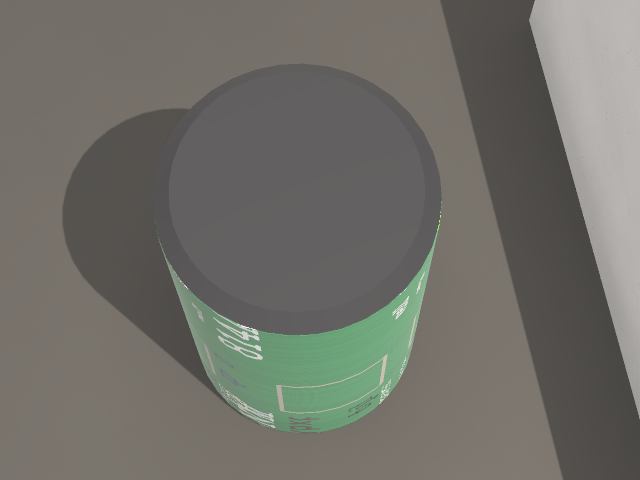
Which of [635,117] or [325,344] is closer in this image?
[325,344]

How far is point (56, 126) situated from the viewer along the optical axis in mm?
457

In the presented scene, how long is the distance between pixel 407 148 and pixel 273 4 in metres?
0.163

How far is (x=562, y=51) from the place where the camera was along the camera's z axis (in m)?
0.433

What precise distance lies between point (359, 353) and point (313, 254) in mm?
39

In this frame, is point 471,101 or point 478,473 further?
point 471,101

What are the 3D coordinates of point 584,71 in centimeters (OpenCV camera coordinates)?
(7.7, -4.9, 41.2)

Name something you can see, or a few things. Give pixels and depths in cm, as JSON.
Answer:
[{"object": "can", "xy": [299, 241], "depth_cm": 31.5}]

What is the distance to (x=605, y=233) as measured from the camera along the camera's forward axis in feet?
1.390

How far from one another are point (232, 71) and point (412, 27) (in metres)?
0.061

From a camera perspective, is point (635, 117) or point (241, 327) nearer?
point (241, 327)

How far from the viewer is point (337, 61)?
46.4 centimetres

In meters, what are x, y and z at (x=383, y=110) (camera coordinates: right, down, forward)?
(0.015, -0.030, 0.325)

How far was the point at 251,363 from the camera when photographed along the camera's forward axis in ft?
1.137

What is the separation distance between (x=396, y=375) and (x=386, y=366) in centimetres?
3.1

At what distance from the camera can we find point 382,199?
12.53 inches

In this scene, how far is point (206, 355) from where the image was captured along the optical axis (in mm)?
380

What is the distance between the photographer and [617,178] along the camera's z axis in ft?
1.310
